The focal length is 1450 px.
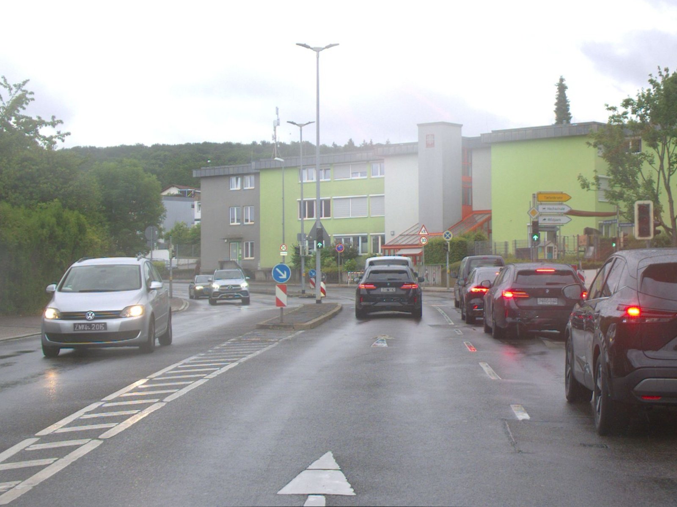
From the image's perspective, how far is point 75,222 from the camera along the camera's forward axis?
154 ft

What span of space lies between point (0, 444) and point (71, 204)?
3663cm

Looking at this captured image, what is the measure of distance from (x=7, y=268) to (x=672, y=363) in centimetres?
2958

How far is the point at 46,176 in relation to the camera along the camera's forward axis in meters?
56.3

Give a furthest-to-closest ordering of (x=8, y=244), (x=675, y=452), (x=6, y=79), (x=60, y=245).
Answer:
(x=6, y=79) → (x=60, y=245) → (x=8, y=244) → (x=675, y=452)

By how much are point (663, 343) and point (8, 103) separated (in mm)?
66431

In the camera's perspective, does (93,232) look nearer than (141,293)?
No

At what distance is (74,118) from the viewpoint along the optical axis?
7559 cm

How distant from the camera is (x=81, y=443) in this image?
11.1 m

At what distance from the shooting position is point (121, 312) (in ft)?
75.7

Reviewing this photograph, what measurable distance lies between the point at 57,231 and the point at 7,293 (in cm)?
418

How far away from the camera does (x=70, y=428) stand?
12.2m

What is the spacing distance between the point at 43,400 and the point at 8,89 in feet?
202

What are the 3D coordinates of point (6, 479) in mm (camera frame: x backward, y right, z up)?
(-9243, -2113, -1436)

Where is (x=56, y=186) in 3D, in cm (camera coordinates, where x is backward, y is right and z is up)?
(-5595, -1089, 259)

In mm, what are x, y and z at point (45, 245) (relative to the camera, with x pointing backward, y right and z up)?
(-42114, -8502, 235)

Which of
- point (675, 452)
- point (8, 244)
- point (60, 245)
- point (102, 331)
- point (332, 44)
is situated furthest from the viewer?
point (332, 44)

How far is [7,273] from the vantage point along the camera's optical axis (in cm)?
3873

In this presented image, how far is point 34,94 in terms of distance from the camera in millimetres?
74804

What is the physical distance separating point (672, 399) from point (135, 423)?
4474 millimetres

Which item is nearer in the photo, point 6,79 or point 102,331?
point 102,331

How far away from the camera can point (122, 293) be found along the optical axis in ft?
76.8

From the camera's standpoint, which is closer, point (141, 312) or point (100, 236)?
point (141, 312)
